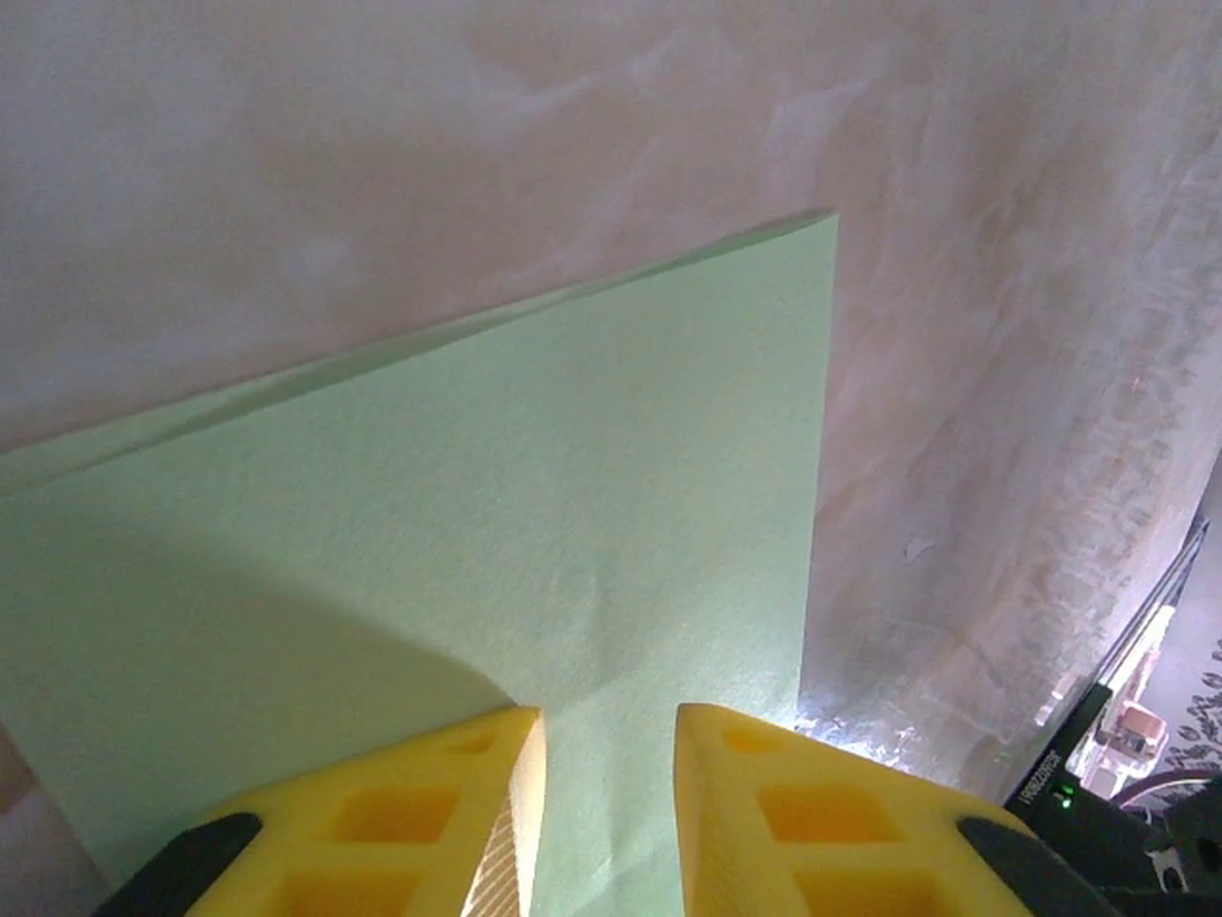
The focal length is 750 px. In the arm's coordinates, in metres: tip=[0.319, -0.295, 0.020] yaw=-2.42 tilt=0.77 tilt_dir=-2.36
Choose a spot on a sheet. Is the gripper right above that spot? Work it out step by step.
Sheet: at (535, 537)
Where the gripper would land: (572, 713)
Offset right in the picture: about -0.005 m
Offset up in the picture: about 0.029 m
Picture right, in the arm's axes = (cos(yaw), sin(yaw)) = (cos(-2.42), sin(-2.42)) = (-0.751, -0.661)
Picture up, in the arm's axes = (-sin(yaw), cos(yaw)) = (0.661, -0.751)
Move = offset right * picture right + offset up * picture up = -0.005 * (-0.751, -0.661) + 0.029 * (0.661, -0.751) = (0.023, -0.018) m
New position = tip + move = (0.319, -0.295) + (0.023, -0.018) = (0.342, -0.313) m
Length of the move = sqrt(0.023^2 + (-0.018)^2) = 0.029 m
Lined up (within 0.02 m)? 0.029 >= 0.02, so no
